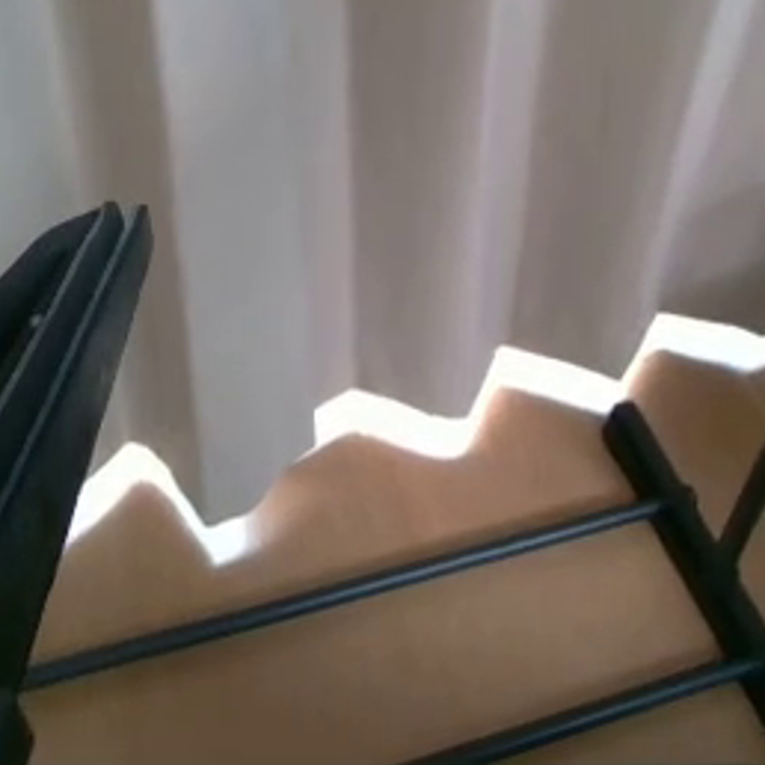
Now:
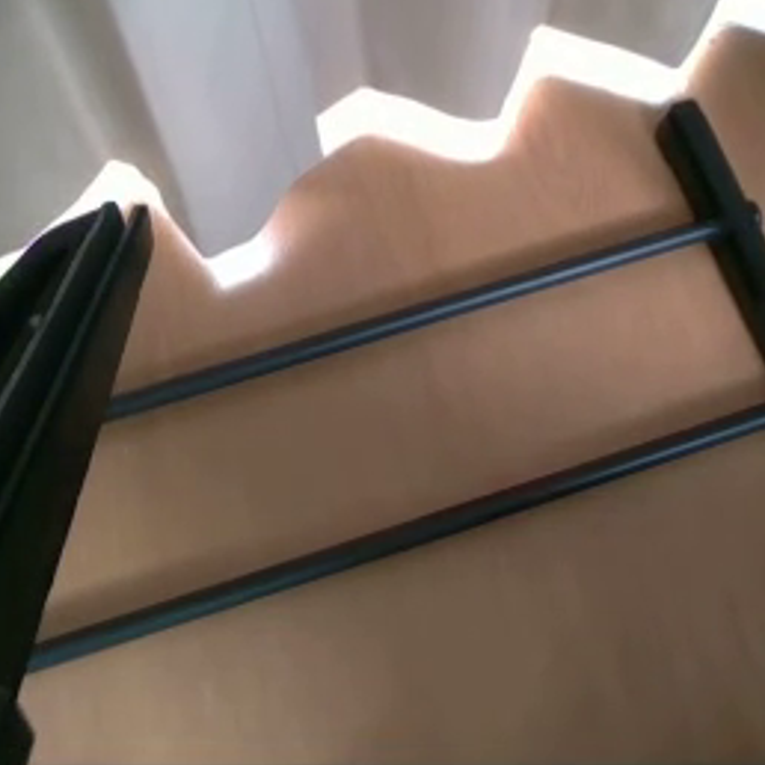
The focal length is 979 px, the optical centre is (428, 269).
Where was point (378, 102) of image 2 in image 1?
[364, 402]
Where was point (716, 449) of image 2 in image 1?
[671, 708]
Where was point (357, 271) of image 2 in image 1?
[341, 542]
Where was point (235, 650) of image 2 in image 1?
out of view
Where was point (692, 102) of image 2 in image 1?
[631, 403]
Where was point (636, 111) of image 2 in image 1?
[585, 417]
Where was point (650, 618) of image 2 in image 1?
out of view
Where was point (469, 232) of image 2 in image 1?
[442, 511]
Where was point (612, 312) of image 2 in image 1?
[570, 583]
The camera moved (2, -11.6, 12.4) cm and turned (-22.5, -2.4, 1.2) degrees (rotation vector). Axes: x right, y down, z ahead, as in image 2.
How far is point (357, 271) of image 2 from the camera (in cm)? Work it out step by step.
Same point in image 1: (341, 542)
Lens distortion: small
Corrected for the turn = (341, 542) rotated by (22.5, 2.4, -1.2) degrees = (386, 151)
Shift in y = 151 - 271 = -120 px
Pixels from centre = 151 - 269 = -118 px
Depth = (focal length * move down - pixels from centre * move ahead) / shift = (979 * (-11.6) - (-118) * 12.4) / (-120) = (-11356.4 - (-1463.2)) / (-120) = -9893.2 / (-120) = 82.4 cm
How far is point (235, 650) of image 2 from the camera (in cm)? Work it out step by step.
Same point in image 1: out of view, so can't triangulate
Depth by eye: about 70.8 cm
